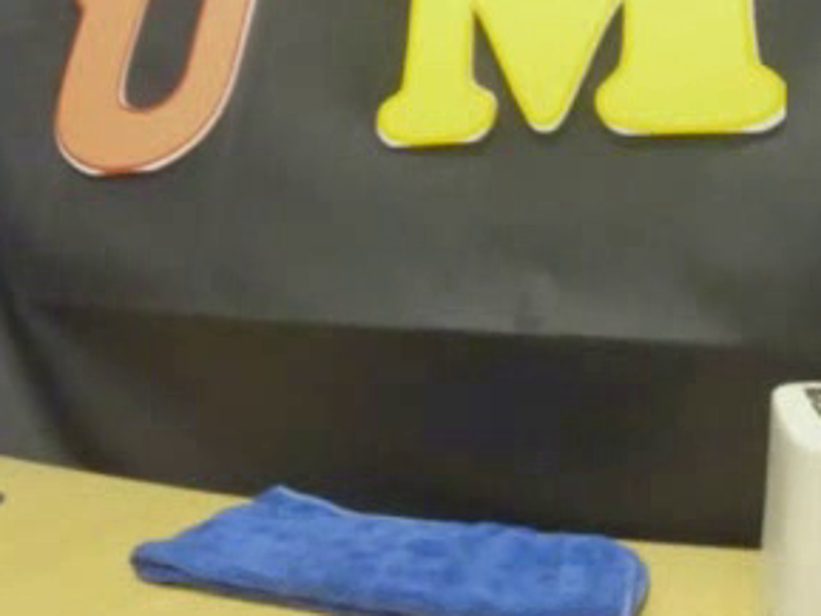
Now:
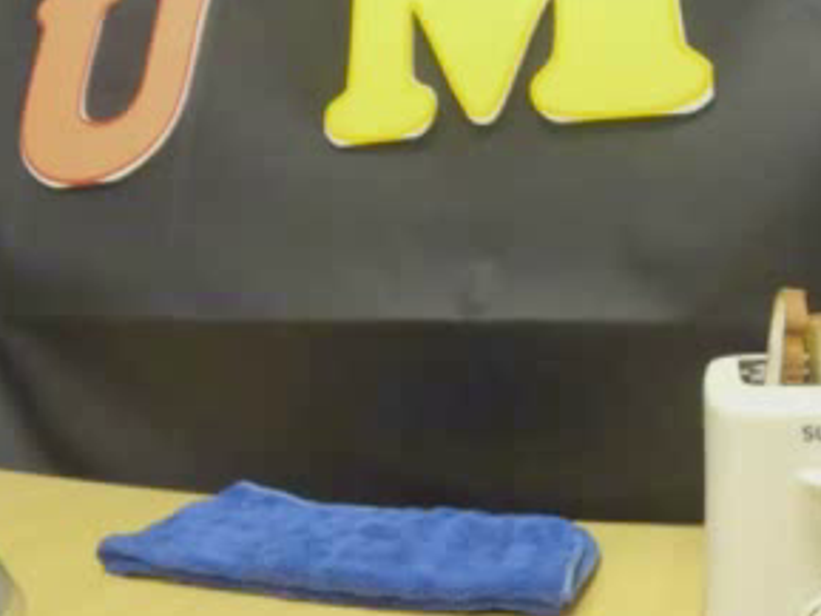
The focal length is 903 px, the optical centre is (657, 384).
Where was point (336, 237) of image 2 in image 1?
[386, 240]
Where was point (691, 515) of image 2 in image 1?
[745, 540]
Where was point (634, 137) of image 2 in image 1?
[701, 154]
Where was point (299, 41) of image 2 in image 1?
[353, 36]
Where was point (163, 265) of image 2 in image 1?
[202, 259]
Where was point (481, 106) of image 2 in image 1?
[543, 114]
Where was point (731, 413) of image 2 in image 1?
[806, 447]
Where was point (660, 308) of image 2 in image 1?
[722, 330]
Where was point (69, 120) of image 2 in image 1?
[108, 106]
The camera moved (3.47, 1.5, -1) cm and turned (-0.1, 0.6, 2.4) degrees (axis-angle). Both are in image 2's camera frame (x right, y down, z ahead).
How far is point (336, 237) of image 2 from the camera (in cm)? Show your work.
Same point in image 1: (386, 240)
Lens distortion: too large to triangulate
Depth by eye ≈ 71.4 cm
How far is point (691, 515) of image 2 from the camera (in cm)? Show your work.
Same point in image 1: (745, 540)
Lens distortion: too large to triangulate
Depth by eye ≈ 67.9 cm
